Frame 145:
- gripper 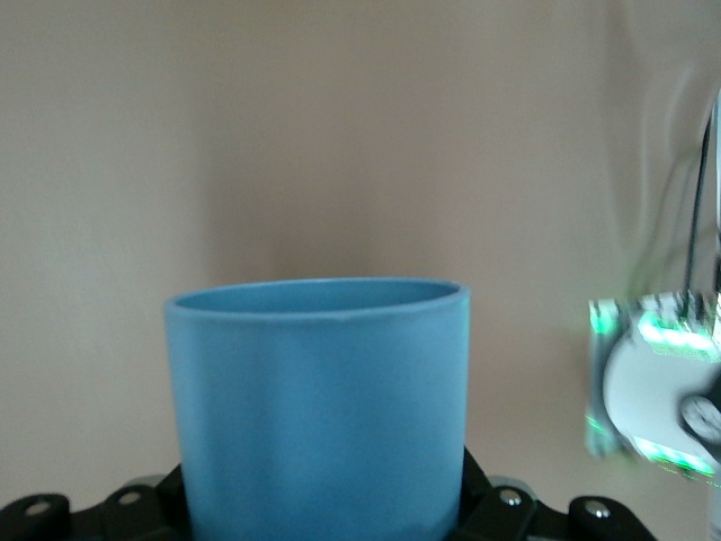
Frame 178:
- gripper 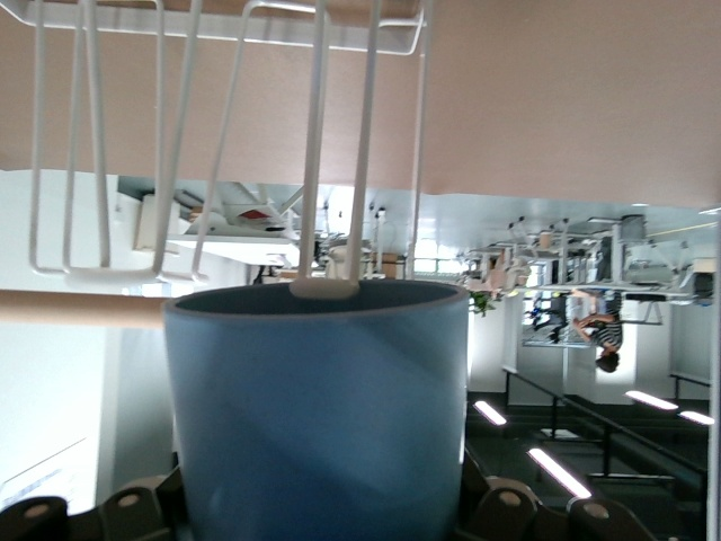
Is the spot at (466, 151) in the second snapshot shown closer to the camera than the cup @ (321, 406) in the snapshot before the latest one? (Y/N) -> N
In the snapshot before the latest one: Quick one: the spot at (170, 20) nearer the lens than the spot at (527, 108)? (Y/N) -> Y
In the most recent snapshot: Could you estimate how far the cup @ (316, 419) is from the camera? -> approx. 8.4 cm
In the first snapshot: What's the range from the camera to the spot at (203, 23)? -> approx. 35.9 cm
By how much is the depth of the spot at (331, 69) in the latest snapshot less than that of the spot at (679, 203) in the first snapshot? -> 28.3 cm
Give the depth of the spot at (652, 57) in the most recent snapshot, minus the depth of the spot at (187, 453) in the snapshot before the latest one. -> 16.3 cm
